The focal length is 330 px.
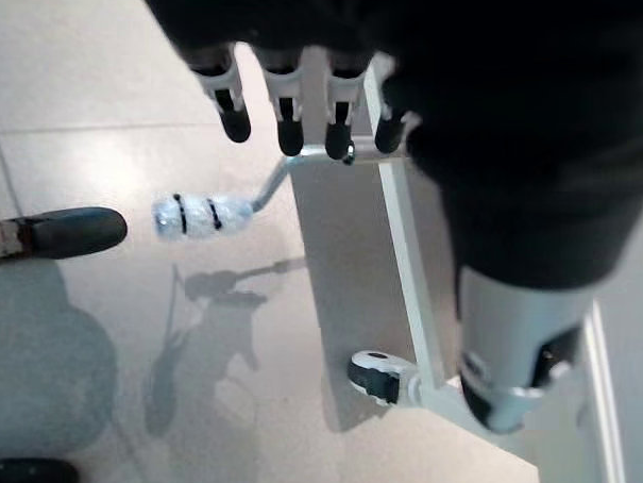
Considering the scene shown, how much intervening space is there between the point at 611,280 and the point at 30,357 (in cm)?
65.9

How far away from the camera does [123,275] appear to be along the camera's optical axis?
521 millimetres

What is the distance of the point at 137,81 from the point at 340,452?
0.769 m

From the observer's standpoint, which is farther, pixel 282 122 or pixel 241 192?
pixel 241 192

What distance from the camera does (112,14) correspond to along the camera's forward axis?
56.7cm

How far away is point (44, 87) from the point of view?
514 mm

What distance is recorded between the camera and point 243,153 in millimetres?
630

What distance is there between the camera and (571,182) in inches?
2.70

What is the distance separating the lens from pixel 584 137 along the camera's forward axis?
6.5cm

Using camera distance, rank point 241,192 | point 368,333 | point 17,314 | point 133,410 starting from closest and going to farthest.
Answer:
point 17,314 → point 133,410 → point 241,192 → point 368,333

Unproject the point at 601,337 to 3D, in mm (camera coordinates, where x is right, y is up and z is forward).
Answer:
(189, -65, 218)

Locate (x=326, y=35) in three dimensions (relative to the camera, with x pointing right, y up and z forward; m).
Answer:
(0.001, 0.049, 0.084)

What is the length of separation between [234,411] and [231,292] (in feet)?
0.679

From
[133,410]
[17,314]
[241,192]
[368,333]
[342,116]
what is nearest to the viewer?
[342,116]

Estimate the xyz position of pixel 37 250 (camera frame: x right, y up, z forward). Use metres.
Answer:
(-0.374, -0.013, 0.445)

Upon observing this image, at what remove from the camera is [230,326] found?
0.579 meters

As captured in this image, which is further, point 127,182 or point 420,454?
point 420,454

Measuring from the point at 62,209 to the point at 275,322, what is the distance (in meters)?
0.375

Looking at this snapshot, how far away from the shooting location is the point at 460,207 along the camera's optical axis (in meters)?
0.074

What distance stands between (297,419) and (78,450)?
1.113 feet

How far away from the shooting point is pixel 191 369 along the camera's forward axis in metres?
0.545

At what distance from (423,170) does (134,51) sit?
667mm
